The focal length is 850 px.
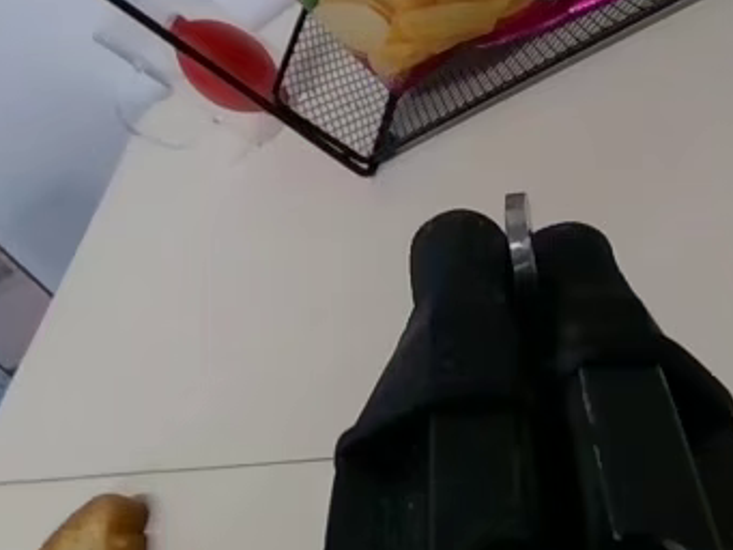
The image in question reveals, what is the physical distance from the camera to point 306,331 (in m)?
0.404

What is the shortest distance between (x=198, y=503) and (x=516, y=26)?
0.855 ft

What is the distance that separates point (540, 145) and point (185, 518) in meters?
0.238

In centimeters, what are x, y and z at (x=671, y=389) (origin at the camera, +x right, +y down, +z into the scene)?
(2.6, 1.0, 7.1)

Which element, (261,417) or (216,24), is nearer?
(261,417)

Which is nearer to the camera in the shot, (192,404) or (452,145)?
(452,145)

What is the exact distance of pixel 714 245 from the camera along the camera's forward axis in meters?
0.240

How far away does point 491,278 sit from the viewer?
8.5 cm

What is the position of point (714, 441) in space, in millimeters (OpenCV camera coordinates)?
(29, 14, 69)

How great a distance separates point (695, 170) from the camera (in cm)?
25.9

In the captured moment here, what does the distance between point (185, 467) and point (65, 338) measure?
12.90 inches

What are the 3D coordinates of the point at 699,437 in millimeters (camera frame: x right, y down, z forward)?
(28, 14, 70)

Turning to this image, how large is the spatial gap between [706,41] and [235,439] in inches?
10.66

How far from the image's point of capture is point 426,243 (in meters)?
0.094

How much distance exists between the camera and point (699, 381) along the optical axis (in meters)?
0.070

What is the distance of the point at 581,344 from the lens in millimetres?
72

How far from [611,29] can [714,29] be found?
4.5 centimetres

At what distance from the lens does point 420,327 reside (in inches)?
3.10

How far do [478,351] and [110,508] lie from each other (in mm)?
402

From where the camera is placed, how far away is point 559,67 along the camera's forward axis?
341 mm
